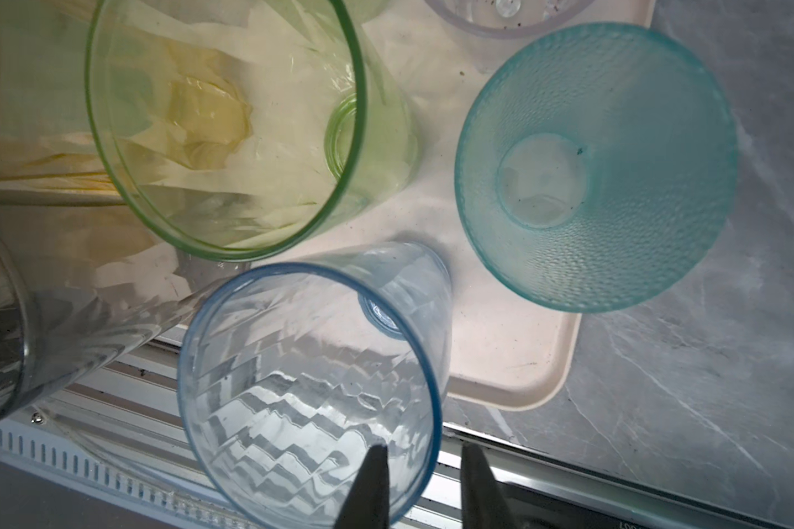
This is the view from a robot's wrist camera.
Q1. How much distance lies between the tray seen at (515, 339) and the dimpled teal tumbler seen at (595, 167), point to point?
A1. ~6 inches

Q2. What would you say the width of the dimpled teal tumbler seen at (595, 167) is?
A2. 3 inches or so.

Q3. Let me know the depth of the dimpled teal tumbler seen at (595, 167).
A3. Around 4 inches.

